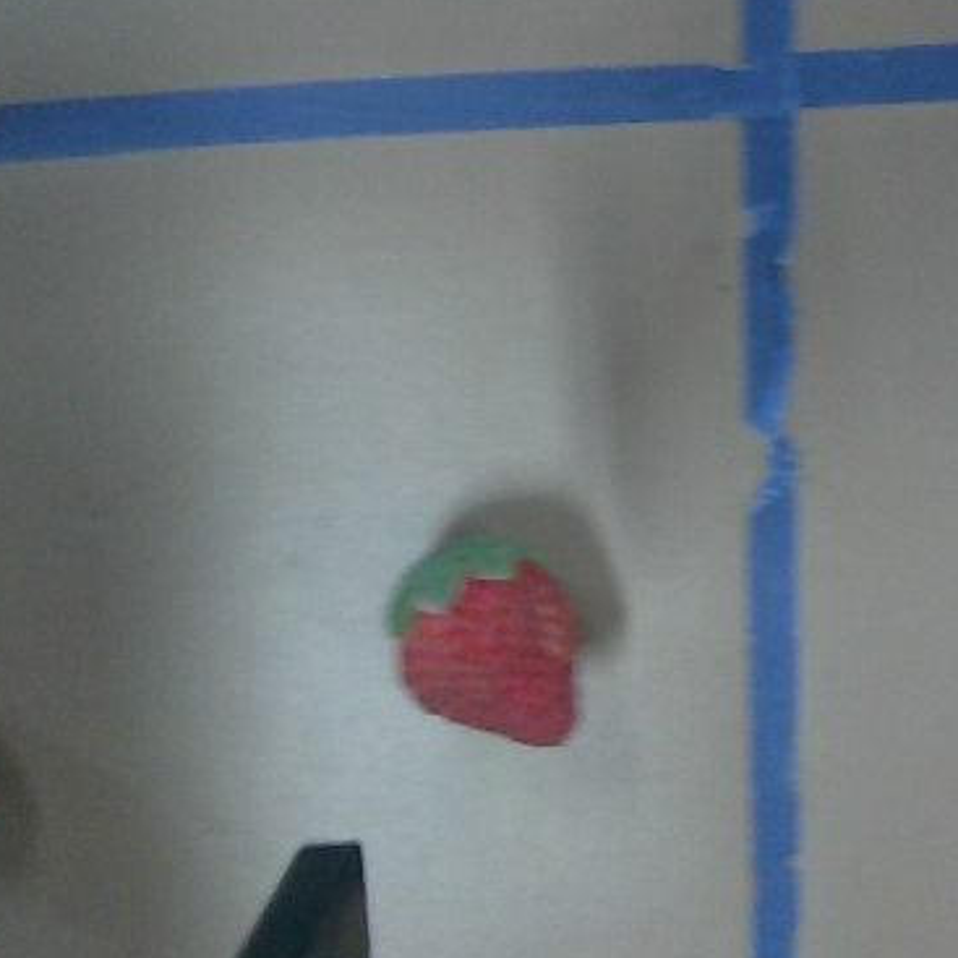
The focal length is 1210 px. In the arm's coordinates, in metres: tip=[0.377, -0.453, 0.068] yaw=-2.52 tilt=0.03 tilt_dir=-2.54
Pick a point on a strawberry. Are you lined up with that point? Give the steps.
Strawberry: at (484, 619)
Going straight down, the gripper lands at: (693, 691)
Gap right in the picture ≈ -0.036 m
Gap up in the picture ≈ 0.022 m
Picture right, in the arm's axes = (cos(yaw), sin(yaw)) = (cos(-2.52), sin(-2.52)) = (-0.813, -0.582)
Picture up, in the arm's axes = (-sin(yaw), cos(yaw)) = (0.582, -0.813)
Move = gap right × picture right + gap up × picture up = -0.036 × (-0.813, -0.582) + 0.022 × (0.582, -0.813) = (0.042, 0.003) m
New position = tip + move = (0.377, -0.453) + (0.042, 0.003) = (0.419, -0.450) m
Distance to move = √(0.042² + 0.003²) = 0.042 m
Lined up (within 0.02 m)? 0.042 ≥ 0.02, so no
